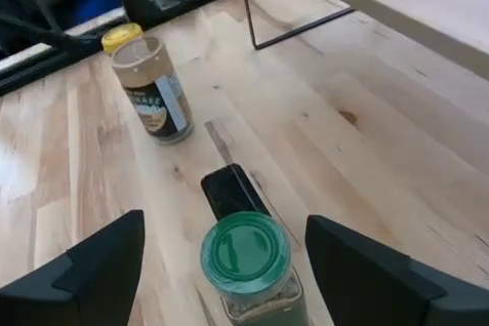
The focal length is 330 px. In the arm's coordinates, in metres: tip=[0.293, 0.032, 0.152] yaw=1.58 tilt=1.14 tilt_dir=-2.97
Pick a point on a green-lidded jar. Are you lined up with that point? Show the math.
Green-lidded jar: at (255, 266)
Spot straight below the gripper: (263, 298)
Error right in the picture ≈ -0.001 m
Error up in the picture ≈ 0.014 m
Picture right, in the arm's axes = (cos(yaw), sin(yaw)) = (cos(1.58), sin(1.58)) = (-0.009, 1.000)
Picture up, in the arm's axes = (-sin(yaw), cos(yaw)) = (-1.000, -0.009)
Move = error right × picture right + error up × picture up = -0.001 × (-0.009, 1.000) + 0.014 × (-1.000, -0.009) = (-0.014, -0.001) m
Goal = tip + move = (0.293, 0.032) + (-0.014, -0.001) = (0.279, 0.031) m
Distance to move = √((-0.014)² + (-0.001)²) = 0.014 m
Lined up (within 0.02 m)? 0.014 < 0.02, so yes
